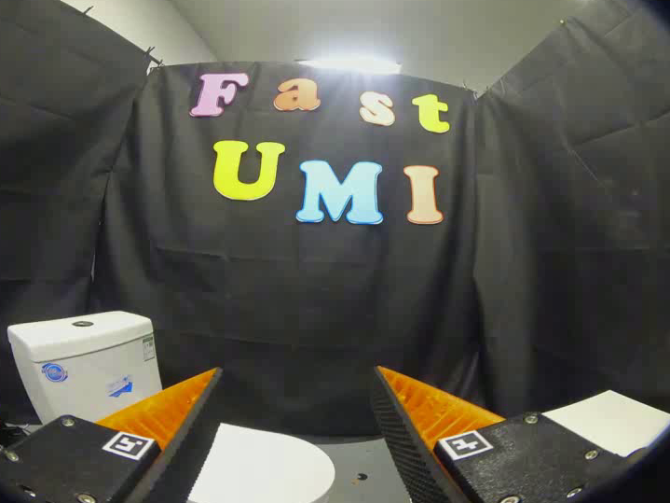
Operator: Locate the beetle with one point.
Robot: can't see any beetle
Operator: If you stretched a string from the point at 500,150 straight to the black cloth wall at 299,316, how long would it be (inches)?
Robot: 48.8
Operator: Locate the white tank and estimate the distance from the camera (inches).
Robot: 86,364, 15.5 in
